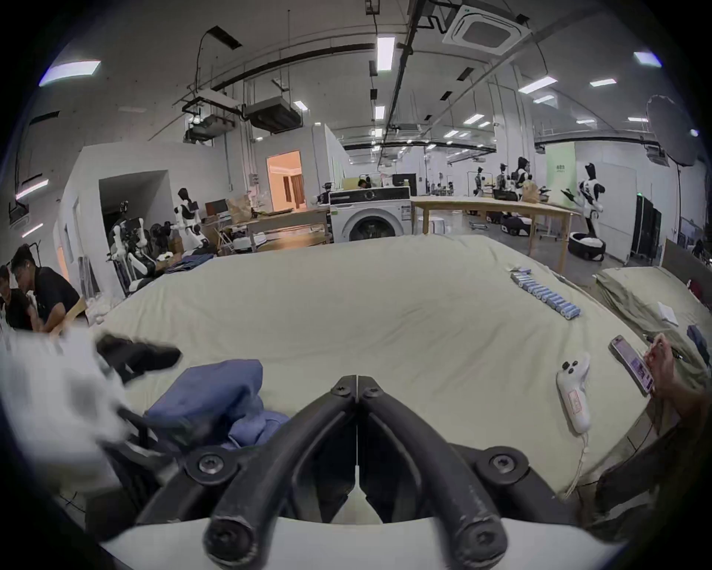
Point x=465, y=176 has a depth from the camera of 6.08 meters.
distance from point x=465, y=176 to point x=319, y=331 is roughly 7.89 meters
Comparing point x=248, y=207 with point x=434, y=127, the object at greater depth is point x=434, y=127.
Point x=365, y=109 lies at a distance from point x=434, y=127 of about 2.64 meters.
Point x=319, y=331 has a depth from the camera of 0.41 meters.
